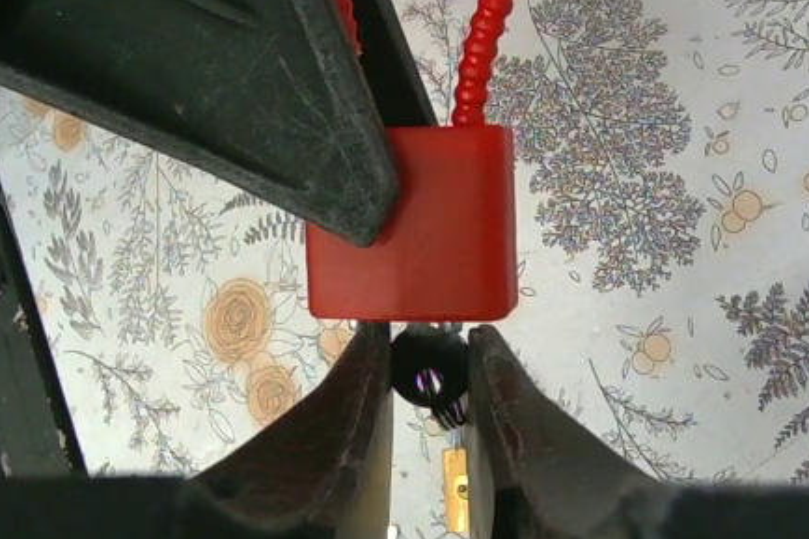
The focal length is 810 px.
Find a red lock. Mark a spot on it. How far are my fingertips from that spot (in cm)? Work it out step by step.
Where the fingertips would meet: at (432, 341), depth ≈ 14.9 cm
Red lock: at (431, 275), depth ≈ 12.6 cm
Ahead = object depth - fingertip depth = 12.6 - 14.9 = -2.3 cm
Right of the fingertips ≈ 0.0 cm
Down from the fingertips ≈ -1.3 cm
Straight-line distance = sqrt(ahead^2 + right^2 + down^2) = sqrt((-2.3)^2 + 0.0^2 + (-1.3)^2) = 2.6 cm
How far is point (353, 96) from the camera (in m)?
0.119
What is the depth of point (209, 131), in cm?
12.6
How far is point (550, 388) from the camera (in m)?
0.306
